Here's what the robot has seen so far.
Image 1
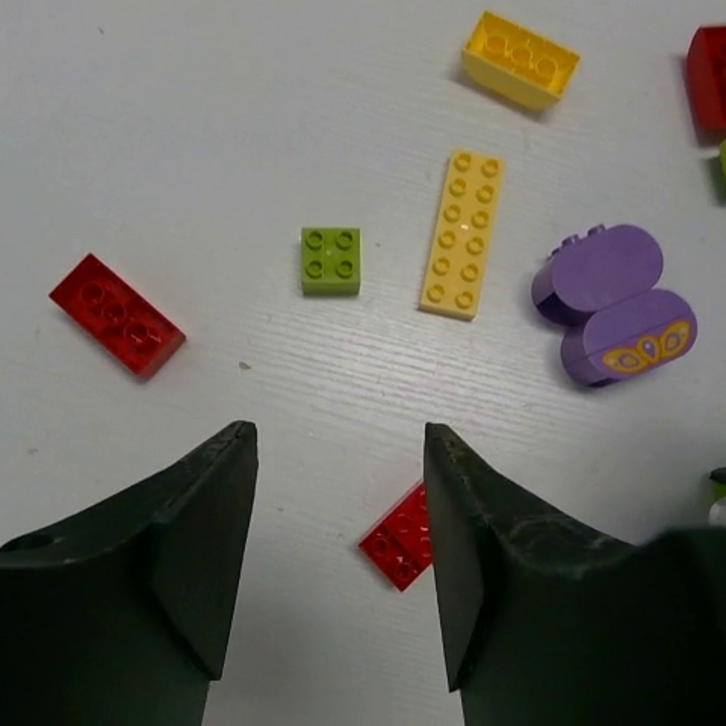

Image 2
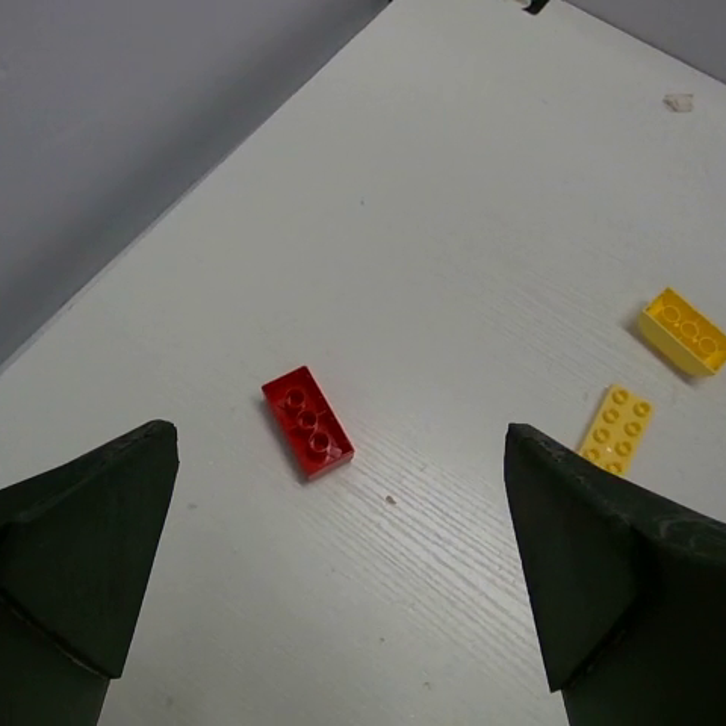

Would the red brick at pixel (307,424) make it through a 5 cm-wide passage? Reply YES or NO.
YES.
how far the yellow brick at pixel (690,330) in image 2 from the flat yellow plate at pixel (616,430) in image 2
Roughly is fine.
~10 cm.
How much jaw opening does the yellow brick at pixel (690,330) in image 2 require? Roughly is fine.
~4 cm.
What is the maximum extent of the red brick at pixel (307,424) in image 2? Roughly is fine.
~6 cm.
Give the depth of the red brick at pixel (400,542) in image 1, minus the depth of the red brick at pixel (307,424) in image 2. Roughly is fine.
-7 cm.
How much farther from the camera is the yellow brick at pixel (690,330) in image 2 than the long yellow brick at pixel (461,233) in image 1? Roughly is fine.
8 cm.
